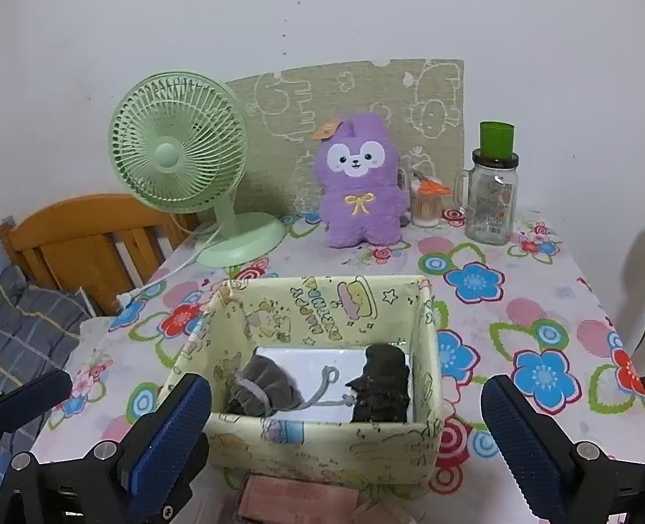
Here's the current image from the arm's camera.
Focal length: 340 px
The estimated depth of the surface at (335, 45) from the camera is 0.501 m.
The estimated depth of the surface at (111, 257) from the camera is 0.819 m.
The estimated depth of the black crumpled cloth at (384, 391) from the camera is 0.261 m.
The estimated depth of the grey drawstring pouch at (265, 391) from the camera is 0.283 m.
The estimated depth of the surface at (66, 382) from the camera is 0.147 m.
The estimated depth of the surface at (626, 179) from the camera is 0.485 m.
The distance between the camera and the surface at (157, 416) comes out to 0.083 m.
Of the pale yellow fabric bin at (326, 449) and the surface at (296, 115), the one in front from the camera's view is the pale yellow fabric bin at (326, 449).
